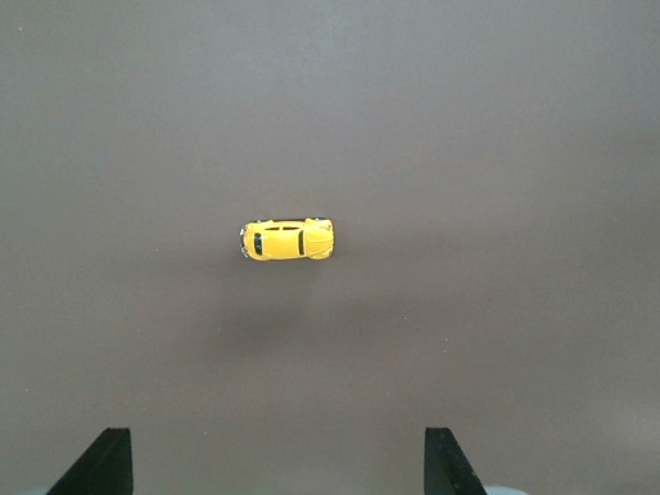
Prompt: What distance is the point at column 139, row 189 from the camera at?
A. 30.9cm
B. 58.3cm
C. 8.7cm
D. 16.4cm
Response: B

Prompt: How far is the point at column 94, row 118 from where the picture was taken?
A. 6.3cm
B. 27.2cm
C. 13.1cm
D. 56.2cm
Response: D

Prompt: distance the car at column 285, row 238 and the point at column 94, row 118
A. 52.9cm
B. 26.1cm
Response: B

